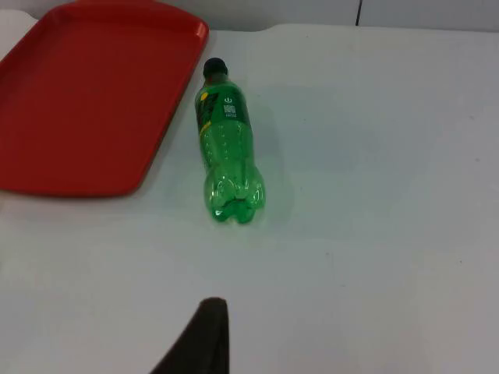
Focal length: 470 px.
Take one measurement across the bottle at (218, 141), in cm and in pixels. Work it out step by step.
Real size ≈ 5.5 cm
Edges: (200, 143), (251, 138)
Size in the image = √((251 - 200)² + (143 - 138)²) = 51 px
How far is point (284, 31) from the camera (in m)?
0.72
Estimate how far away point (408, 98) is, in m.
0.61
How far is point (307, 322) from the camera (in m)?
0.42
